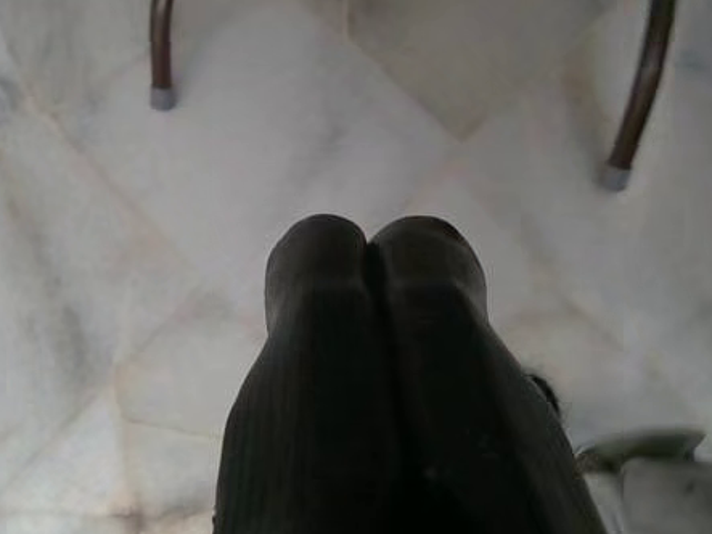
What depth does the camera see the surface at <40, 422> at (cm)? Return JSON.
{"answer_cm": 69.8}
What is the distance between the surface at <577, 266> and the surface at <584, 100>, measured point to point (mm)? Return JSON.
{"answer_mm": 164}
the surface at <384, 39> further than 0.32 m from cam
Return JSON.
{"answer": true}
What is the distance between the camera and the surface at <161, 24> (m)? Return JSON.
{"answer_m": 0.620}
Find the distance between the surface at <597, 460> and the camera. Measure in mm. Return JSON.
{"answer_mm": 401}
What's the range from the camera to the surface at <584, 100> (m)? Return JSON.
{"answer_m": 0.659}
